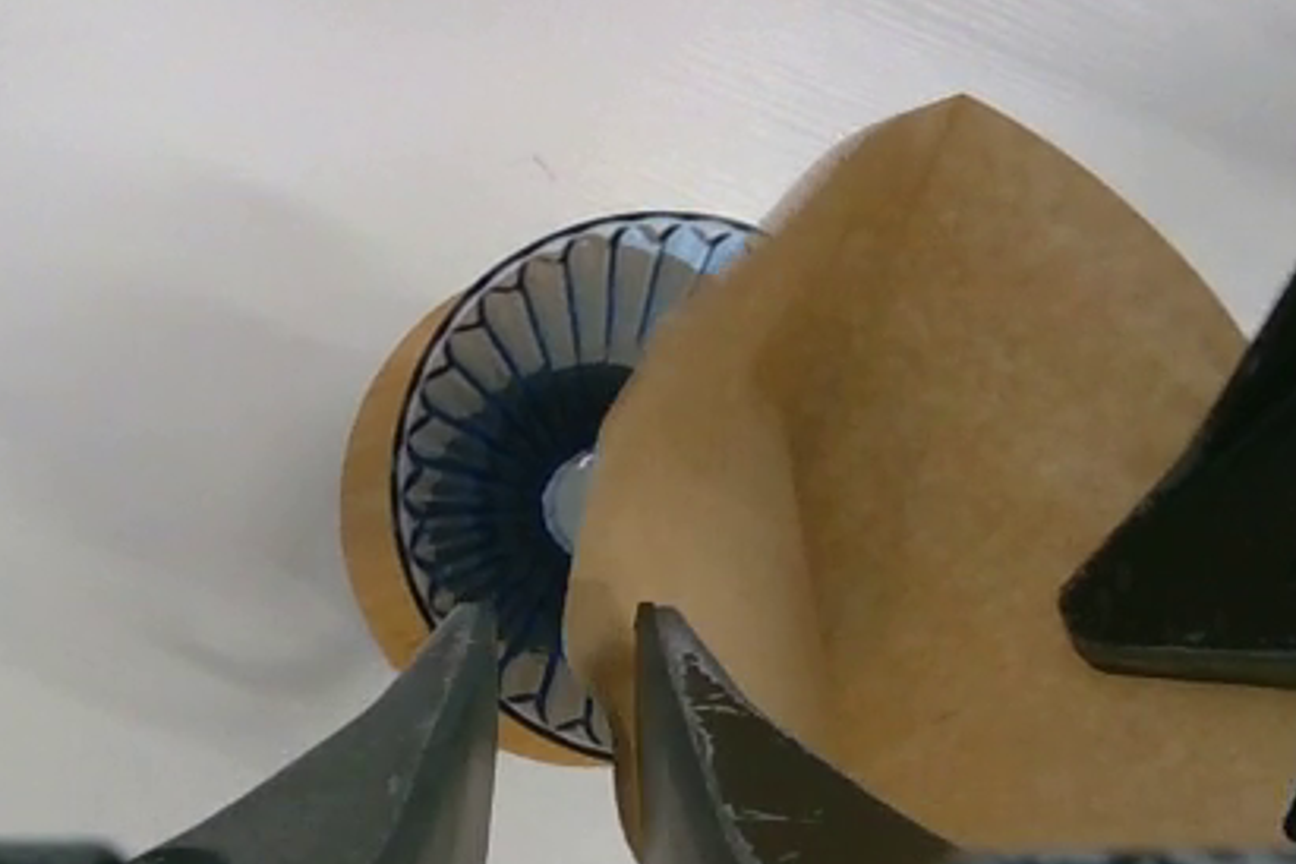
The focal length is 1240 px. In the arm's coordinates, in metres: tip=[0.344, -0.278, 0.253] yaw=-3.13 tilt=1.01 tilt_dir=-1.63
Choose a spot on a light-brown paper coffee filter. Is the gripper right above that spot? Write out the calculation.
Light-brown paper coffee filter: at (865, 458)
Going straight down, the gripper lands at: (484, 638)
Gap right in the image ~ 0.047 m
Gap up in the image ~ 0.025 m
Image right, in the arm's axes = (cos(yaw), sin(yaw)) = (cos(-3.13), sin(-3.13)) = (-1.000, -0.012)
Image up, in the arm's axes = (-sin(yaw), cos(yaw)) = (0.012, -1.000)
Move = gap right * image right + gap up * image up = 0.047 * (-1.000, -0.012) + 0.025 * (0.012, -1.000) = (-0.047, -0.026) m
New position = tip + move = (0.344, -0.278) + (-0.047, -0.026) = (0.297, -0.304) m
Distance to move = sqrt((-0.047)**2 + (-0.026)**2) = 0.054 m
Lined up (within 0.02 m)? 0.054 >= 0.02, so no
